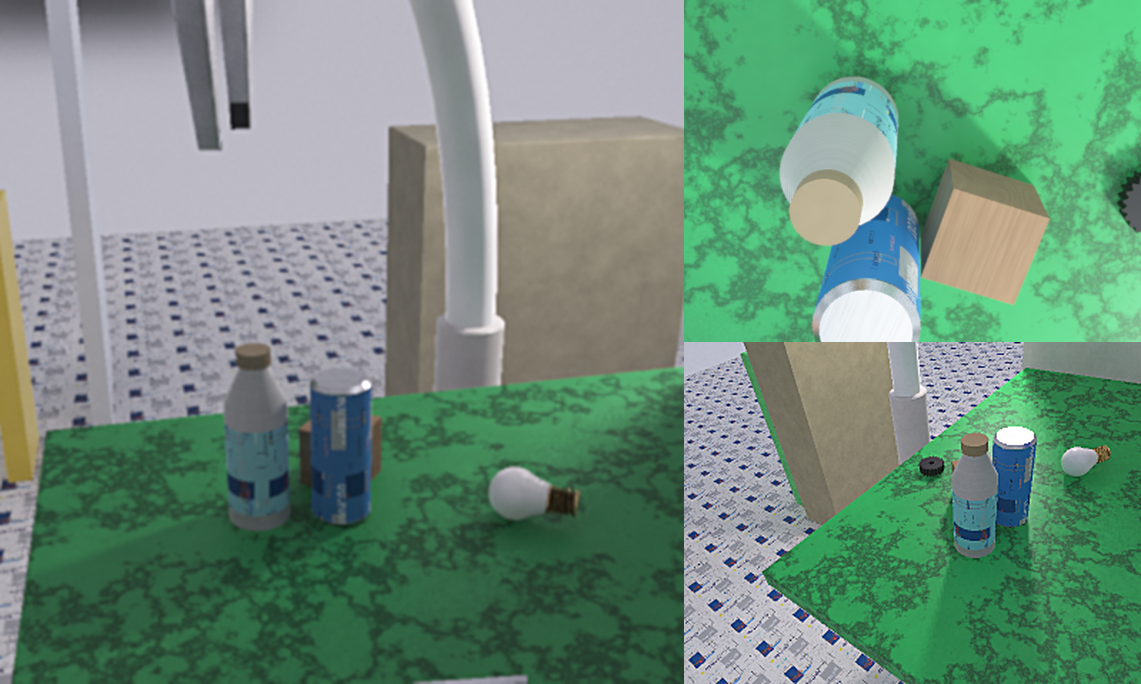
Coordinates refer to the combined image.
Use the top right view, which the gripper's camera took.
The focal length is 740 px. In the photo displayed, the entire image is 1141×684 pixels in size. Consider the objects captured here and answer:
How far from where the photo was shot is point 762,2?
440 millimetres

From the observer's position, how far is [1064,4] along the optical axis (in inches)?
17.34

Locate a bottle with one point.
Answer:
(841,160)

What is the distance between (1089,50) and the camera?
0.449 meters

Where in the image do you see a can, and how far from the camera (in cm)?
[872,294], 35.1 cm

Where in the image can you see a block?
(982,232)

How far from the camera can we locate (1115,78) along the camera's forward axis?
45.4 centimetres

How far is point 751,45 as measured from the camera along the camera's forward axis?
0.448 m

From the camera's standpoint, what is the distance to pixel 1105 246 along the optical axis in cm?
48.8

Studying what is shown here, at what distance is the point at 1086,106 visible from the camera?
0.459 m

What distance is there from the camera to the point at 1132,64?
1.480 ft
